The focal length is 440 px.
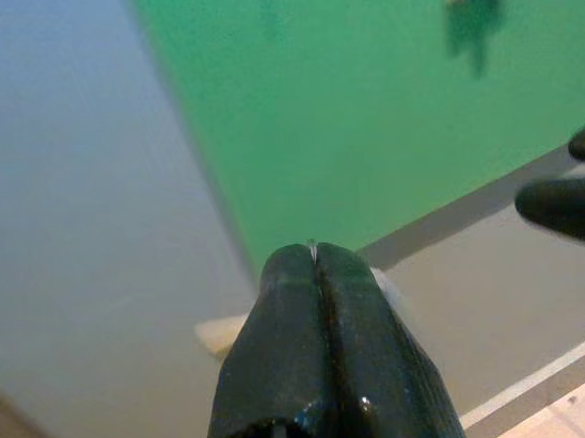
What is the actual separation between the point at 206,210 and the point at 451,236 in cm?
31.1

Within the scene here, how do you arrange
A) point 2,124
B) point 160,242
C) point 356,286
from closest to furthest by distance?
point 356,286 → point 2,124 → point 160,242

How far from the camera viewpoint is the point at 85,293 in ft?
1.266

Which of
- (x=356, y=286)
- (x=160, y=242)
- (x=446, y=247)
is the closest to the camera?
(x=356, y=286)

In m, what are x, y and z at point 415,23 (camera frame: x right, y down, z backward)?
(0.111, -0.177, -0.399)

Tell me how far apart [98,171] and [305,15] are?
8.28 inches

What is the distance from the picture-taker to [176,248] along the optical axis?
39.9cm

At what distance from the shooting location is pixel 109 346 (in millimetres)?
419

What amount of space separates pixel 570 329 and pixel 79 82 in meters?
0.913

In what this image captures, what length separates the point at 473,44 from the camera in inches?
17.01

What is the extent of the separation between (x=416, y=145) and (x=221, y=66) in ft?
0.721

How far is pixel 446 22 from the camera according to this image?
411 mm

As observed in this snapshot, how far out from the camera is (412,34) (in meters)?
0.402

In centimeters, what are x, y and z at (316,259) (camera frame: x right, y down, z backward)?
(0.5, 0.8, -8.8)

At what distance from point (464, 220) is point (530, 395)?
0.505 metres

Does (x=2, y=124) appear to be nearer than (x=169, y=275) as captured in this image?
Yes

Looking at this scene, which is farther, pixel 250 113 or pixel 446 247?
pixel 446 247

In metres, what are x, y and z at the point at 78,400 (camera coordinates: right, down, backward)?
(-0.221, 0.187, -0.435)

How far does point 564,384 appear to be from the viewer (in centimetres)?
84.6

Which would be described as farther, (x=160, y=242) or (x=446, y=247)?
(x=446, y=247)

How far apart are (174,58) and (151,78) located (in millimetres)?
24

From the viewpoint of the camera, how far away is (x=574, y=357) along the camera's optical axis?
2.754ft

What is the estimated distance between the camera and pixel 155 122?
0.347 meters
